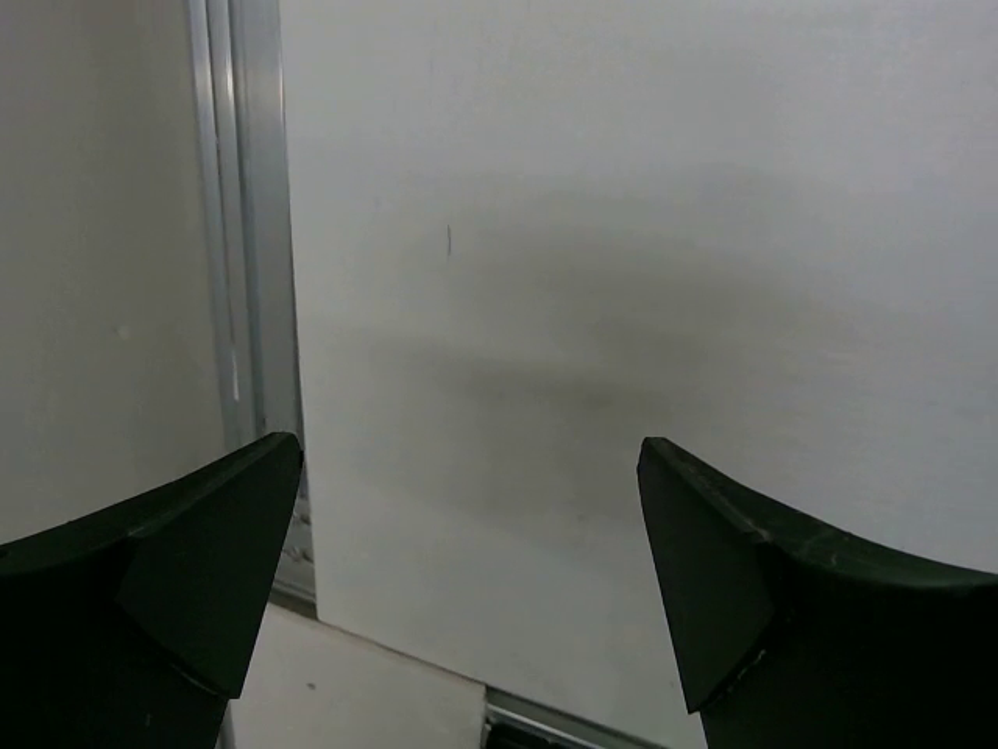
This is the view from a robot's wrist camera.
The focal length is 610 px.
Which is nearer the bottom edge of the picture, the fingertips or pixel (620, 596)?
Pixel (620, 596).
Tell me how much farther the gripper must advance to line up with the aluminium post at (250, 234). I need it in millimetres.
~183 millimetres.
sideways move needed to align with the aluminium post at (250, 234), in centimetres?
12.2 centimetres left.
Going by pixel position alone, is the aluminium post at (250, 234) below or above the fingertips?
Above.
